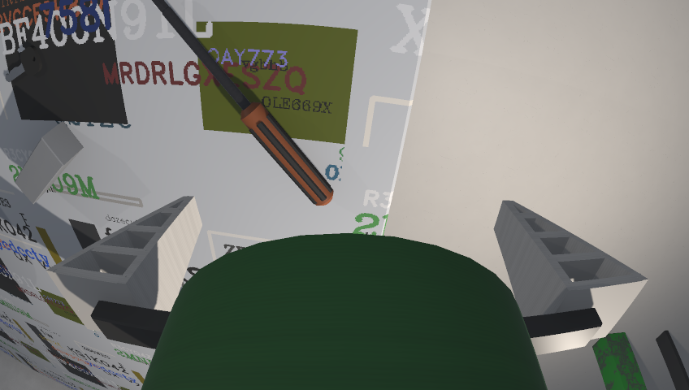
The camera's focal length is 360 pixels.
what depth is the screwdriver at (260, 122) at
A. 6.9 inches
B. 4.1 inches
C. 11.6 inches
A.
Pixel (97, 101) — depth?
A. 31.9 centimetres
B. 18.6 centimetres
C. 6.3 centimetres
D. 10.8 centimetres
B.
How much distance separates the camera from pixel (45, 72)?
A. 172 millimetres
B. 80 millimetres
A.
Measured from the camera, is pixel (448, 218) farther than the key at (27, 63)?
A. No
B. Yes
B.
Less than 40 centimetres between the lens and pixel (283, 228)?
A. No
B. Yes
B.
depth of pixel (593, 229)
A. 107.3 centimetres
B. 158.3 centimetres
A.
